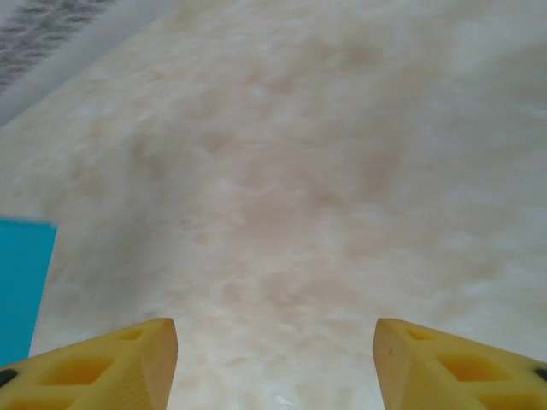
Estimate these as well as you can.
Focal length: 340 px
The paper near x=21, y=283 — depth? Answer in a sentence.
The paper near x=21, y=283 sits about 194 mm away.
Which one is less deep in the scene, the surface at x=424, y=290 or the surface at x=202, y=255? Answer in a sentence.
It's the surface at x=424, y=290.
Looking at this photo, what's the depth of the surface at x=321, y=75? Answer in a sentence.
I'd estimate 305 mm.
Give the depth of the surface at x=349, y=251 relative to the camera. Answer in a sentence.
That's 248 mm.
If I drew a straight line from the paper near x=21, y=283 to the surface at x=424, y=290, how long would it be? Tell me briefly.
Best guess: 245 mm.
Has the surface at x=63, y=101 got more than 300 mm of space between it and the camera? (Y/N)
Y.
